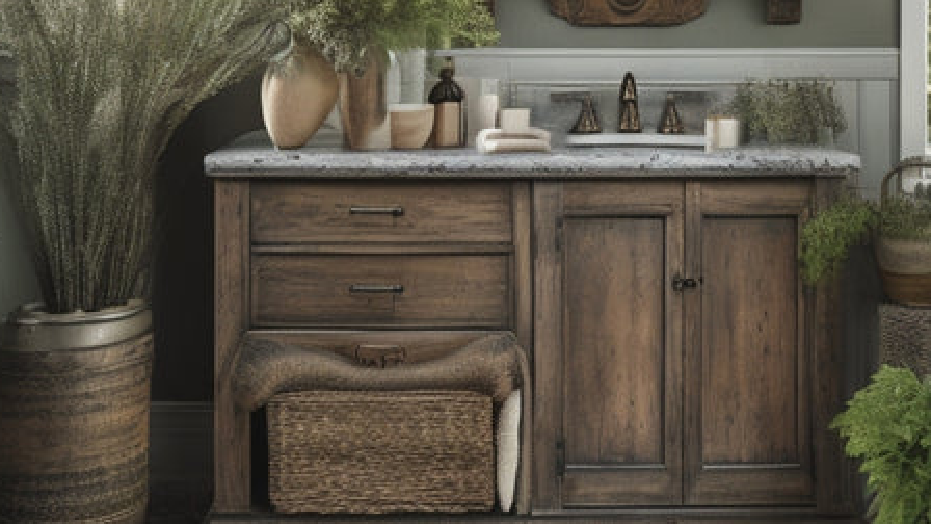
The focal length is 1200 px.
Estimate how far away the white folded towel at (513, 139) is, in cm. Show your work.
Endpoints: (475, 141), (550, 140)
Real size ≈ 17.3 cm
Size in the image = √((550 − 475)² + (141 − 140)²) = 75 px
Depth = focal length × real size ÷ size in the image = 1200 × 17.3 ÷ 75 = 276.8 cm
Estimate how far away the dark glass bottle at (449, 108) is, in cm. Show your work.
Endpoints: (446, 58), (451, 148)
Real size ≈ 21.9 cm
Size in the image = √((451 − 446)² + (148 − 58)²) = 90 px
Depth = focal length × real size ÷ size in the image = 1200 × 21.9 ÷ 90 = 292.0 cm
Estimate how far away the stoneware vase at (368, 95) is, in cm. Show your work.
Endpoints: (370, 50), (374, 151)
Real size ≈ 23.5 cm
Size in the image = √((374 − 370)² + (151 − 50)²) = 101 px
Depth = focal length × real size ÷ size in the image = 1200 × 23.5 ÷ 101 = 279.2 cm
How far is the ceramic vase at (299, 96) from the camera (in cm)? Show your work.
Endpoints: (296, 43), (296, 148)
Real size ≈ 24.2 cm
Size in the image = 148 − 43 = 105 px
Depth = focal length × real size ÷ size in the image = 1200 × 24.2 ÷ 105 = 276.6 cm
